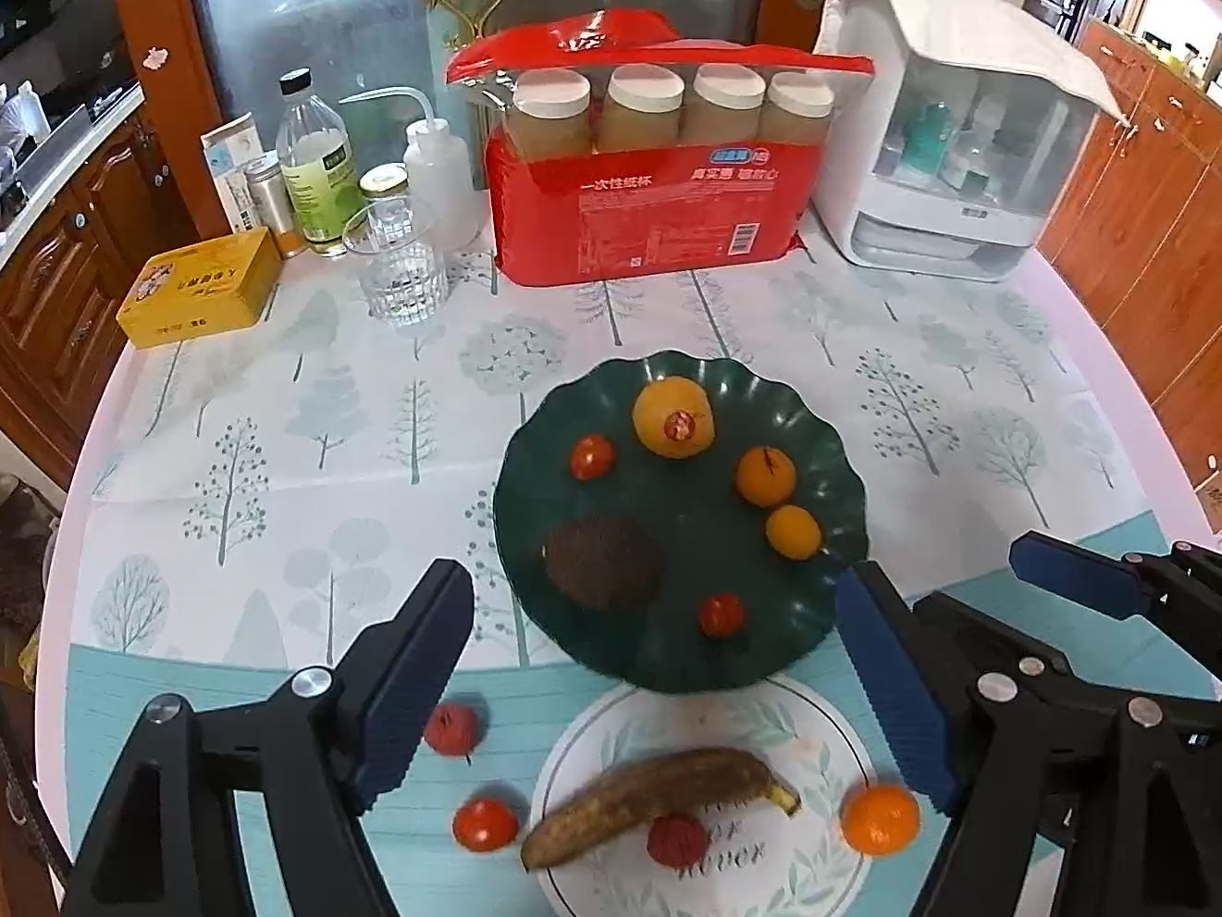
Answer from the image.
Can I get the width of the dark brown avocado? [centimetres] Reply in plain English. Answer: I'd estimate 6.5 centimeters.
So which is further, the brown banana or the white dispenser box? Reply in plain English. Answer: The white dispenser box.
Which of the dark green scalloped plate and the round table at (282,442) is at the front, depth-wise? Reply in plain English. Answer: The dark green scalloped plate, I think.
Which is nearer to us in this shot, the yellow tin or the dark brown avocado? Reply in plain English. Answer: Pretty sure it's the dark brown avocado.
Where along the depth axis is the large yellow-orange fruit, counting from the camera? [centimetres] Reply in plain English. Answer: Approximately 36.5 centimeters.
